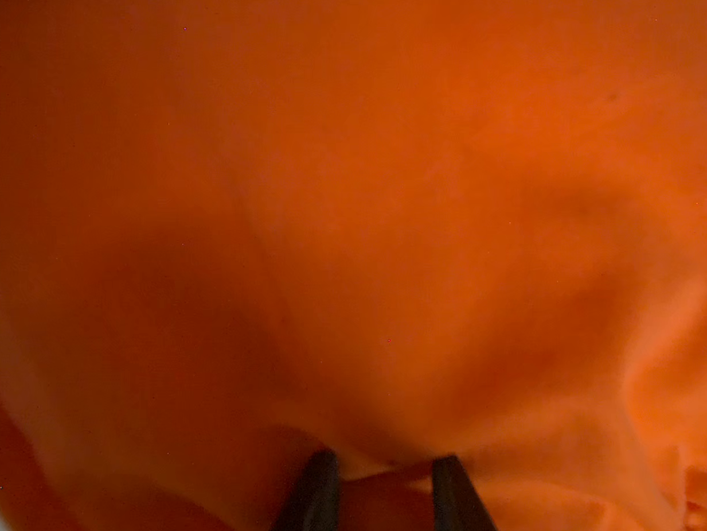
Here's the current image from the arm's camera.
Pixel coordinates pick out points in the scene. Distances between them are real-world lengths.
- the spot at column 493, row 157 / the spot at column 663, row 276 distance: 5.1 cm
- lens-to-spot at column 187, row 125 distance: 7.6 cm
- the spot at column 493, row 157 observed depth: 7.9 cm
- measured distance the spot at column 114, row 141 to the spot at column 195, row 213: 1.8 cm
- the spot at column 663, row 276 camera depth: 8.6 cm
- the spot at column 195, row 213 distance to camera: 8.0 cm
